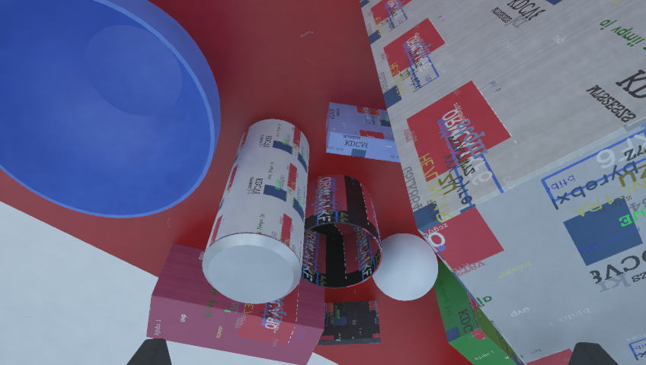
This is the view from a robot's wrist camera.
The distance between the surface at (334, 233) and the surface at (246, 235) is 0.173 m.
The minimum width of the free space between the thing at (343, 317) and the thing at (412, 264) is 0.052 m.
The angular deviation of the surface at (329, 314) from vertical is 0 degrees.
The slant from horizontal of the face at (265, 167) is 90 degrees.
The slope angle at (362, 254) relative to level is 88 degrees.
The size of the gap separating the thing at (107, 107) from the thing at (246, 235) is 0.015 m.
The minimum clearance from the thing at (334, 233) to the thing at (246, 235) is 0.013 m.
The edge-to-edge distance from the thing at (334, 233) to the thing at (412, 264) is 0.013 m.
